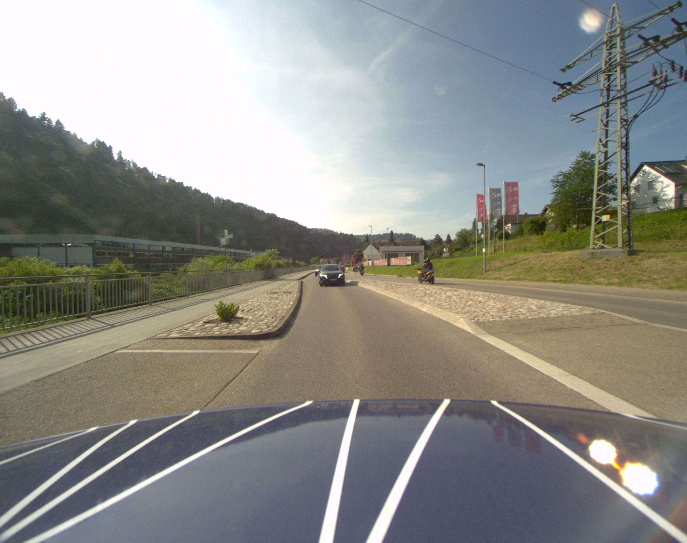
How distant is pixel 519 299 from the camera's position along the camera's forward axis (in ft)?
32.0

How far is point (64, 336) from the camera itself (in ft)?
21.4

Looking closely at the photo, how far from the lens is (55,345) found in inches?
230

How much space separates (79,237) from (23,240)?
12472 mm

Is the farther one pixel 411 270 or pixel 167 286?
pixel 411 270

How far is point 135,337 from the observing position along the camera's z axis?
6.44m

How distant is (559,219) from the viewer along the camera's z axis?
46.4m

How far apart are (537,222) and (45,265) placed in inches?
3309

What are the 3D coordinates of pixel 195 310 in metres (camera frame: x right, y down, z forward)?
(-5.33, 1.40, 10.03)

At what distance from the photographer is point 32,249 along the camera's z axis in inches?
2625

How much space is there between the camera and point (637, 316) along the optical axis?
637 cm

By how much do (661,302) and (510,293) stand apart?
446 cm

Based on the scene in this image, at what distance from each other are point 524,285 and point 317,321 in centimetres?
1160

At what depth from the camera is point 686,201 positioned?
3548 centimetres

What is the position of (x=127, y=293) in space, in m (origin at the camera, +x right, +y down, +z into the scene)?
(-6.97, 0.71, 9.09)

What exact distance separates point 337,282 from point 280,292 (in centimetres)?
485

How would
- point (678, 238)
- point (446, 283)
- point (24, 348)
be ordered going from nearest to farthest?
point (24, 348) → point (446, 283) → point (678, 238)

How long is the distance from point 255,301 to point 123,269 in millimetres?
35423

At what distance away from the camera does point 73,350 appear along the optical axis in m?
5.58

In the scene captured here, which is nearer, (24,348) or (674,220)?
(24,348)

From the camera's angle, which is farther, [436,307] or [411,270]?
[411,270]

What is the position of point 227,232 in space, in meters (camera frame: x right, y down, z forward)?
(-7.61, -2.60, 18.00)

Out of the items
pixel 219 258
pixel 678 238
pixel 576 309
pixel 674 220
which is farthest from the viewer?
pixel 219 258
